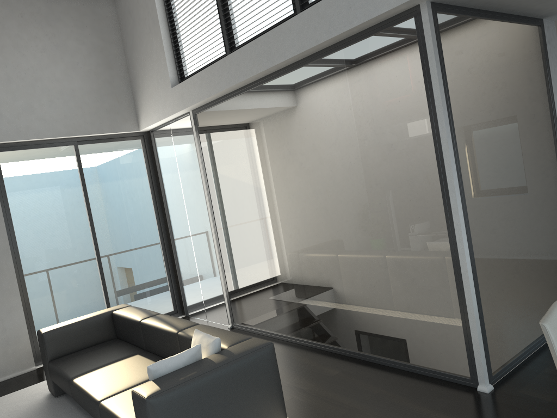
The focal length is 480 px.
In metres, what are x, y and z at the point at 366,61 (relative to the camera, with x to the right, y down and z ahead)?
(0.67, -1.12, 3.68)

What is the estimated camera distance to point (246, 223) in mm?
5326

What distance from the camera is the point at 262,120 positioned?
15.7 ft

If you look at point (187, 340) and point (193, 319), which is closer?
point (187, 340)

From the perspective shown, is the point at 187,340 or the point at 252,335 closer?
the point at 187,340

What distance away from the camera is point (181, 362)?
3.02 m

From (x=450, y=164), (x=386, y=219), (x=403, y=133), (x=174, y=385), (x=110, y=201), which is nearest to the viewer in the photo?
(x=174, y=385)

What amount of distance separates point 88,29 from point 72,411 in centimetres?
469

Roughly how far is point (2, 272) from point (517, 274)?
17.6ft

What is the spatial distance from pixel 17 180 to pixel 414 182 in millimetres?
4736

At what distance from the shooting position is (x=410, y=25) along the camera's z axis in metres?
3.34

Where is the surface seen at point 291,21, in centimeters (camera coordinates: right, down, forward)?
(11, -156, 400)

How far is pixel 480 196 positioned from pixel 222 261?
10.8 ft

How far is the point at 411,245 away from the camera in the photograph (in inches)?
144

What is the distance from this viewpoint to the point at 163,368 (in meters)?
2.95

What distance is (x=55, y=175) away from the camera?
609cm

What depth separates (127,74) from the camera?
6.64 m

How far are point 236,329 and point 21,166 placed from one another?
3.27m

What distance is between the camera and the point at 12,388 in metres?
5.16

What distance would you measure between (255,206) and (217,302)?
1.70 m

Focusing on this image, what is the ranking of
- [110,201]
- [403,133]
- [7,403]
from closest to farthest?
[403,133] < [7,403] < [110,201]

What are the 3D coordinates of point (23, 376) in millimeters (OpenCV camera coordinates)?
(-2914, 1915, 5504)

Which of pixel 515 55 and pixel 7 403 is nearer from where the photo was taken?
pixel 515 55
